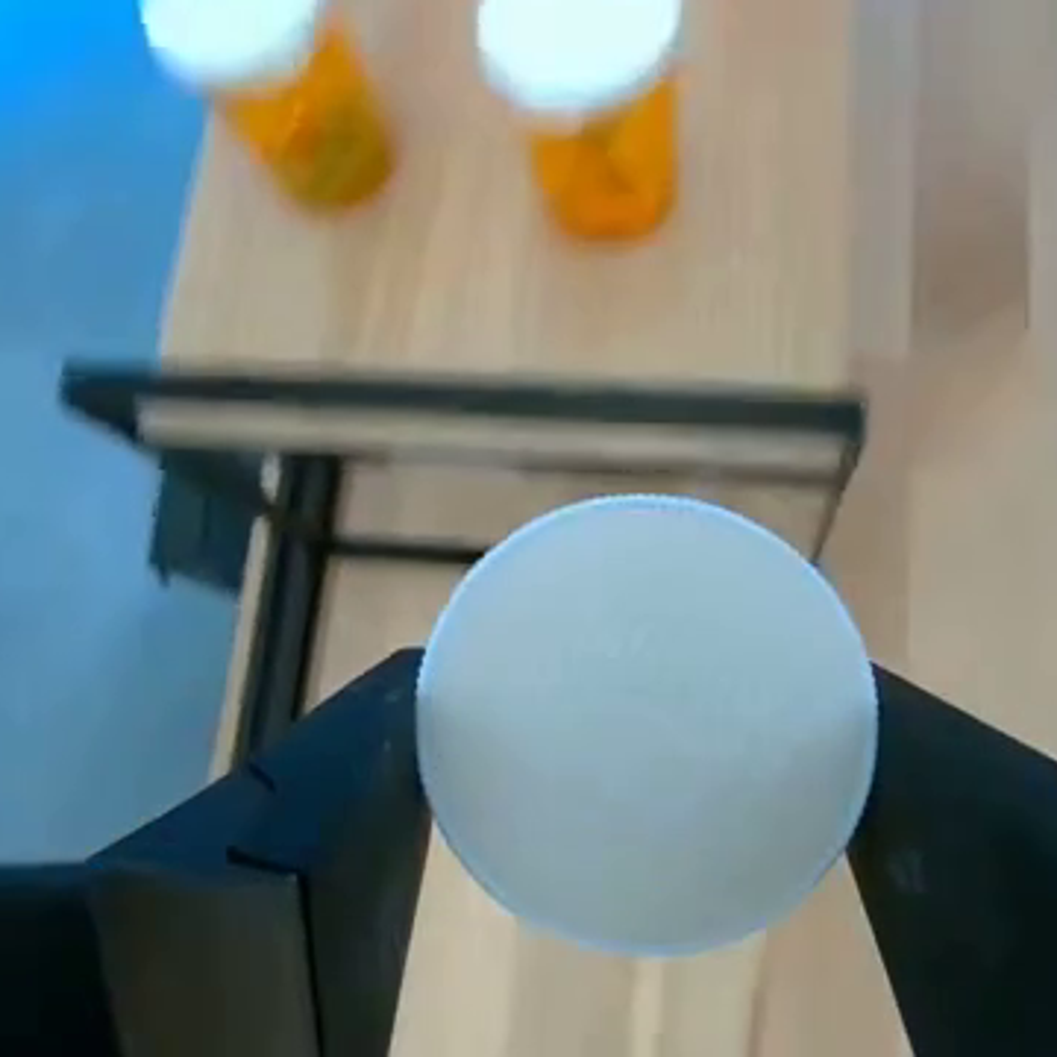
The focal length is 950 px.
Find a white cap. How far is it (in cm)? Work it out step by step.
Location: (650, 673)
Edge pixels: (418, 725), (876, 725)
Apparent size = 876 - 418 = 458 px
Physical size ≈ 4.3 cm
Depth = focal length · physical size / apparent size = 950 · 4.3 / 458 = 8.9 cm
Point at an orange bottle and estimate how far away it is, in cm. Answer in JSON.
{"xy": [265, 54], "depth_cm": 23.4}
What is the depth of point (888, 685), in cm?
9.4
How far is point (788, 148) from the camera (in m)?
0.273
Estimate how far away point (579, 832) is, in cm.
9.1
